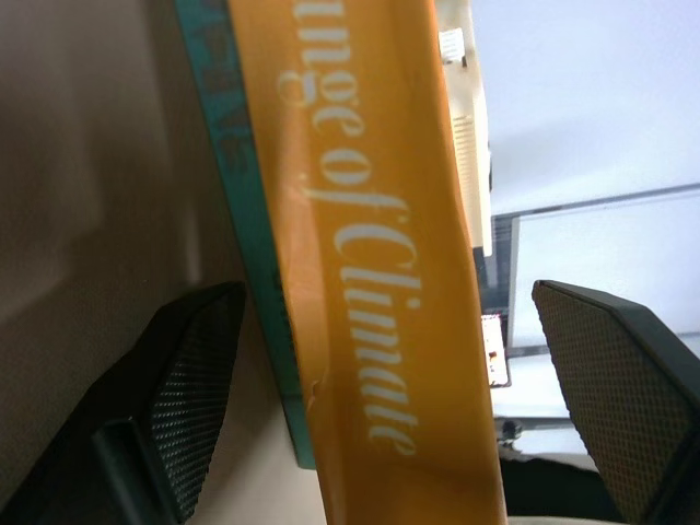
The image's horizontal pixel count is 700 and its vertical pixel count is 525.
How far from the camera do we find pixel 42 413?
6.8cm

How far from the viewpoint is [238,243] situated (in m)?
0.115

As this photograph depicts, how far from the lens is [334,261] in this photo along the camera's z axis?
3.19 inches

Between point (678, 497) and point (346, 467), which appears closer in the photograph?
point (678, 497)

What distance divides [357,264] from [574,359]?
0.151ft

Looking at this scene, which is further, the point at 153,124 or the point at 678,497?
the point at 153,124

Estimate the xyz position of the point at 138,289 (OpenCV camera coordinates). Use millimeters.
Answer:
(-43, 5, 87)

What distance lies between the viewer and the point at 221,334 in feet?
0.273

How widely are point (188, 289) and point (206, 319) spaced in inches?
0.93

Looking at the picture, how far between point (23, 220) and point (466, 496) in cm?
9.2

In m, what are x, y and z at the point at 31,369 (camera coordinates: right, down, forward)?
(-0.050, 0.017, 0.067)

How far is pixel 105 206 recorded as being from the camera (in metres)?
0.082

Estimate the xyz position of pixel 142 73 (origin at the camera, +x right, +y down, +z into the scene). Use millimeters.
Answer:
(-44, -41, 91)

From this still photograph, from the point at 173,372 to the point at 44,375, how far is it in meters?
0.023

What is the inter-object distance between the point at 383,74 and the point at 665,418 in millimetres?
66

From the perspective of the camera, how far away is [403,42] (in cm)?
6.9

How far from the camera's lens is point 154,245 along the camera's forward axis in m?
0.091

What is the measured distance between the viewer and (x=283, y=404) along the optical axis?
133mm

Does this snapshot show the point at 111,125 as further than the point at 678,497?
Yes

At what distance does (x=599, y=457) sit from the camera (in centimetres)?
7.6

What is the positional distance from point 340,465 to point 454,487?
0.022 metres
